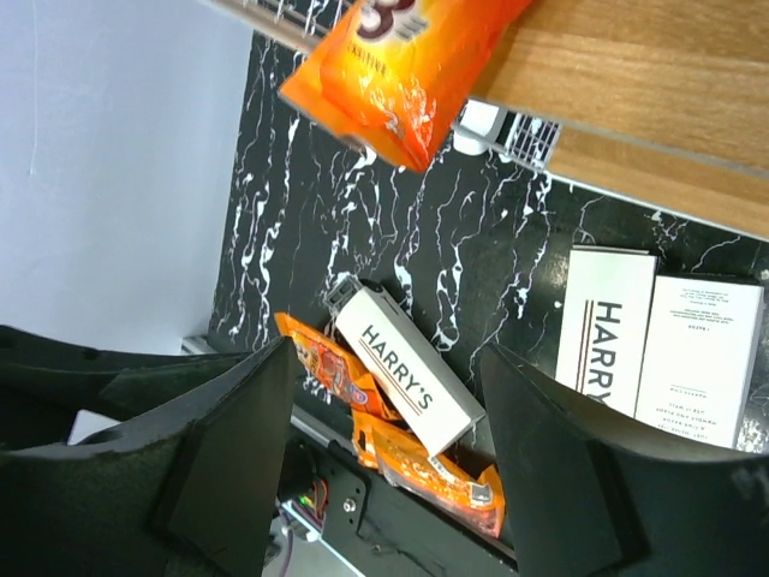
| depth reading for the box near <430, 397> | 424 mm |
| depth reading for the orange BIC razor bag near <388, 81> | 145 mm |
| the box near <430, 397> span | 189 mm |
| the orange BIC razor bag near <388, 81> to the box near <430, 397> straight line | 323 mm |
| the box near <430, 397> breadth | 60 mm |
